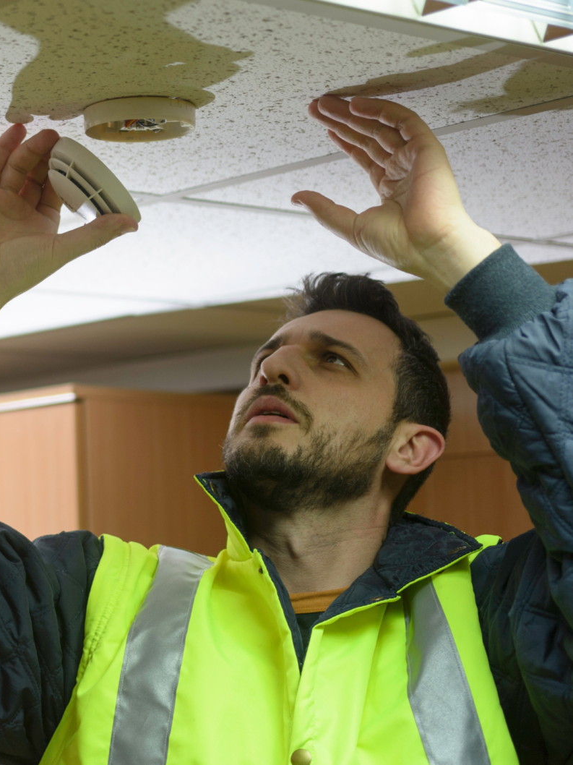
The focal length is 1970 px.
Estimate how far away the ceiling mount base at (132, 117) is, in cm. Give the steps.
Edge pixels: (84, 119), (195, 119)
Physical size: about 9.4 cm
Size in pixels = 195 - 84 = 111 px
Distance = focal length * physical size / size in pixels = 1970 * 9.4 / 111 = 166.8 cm
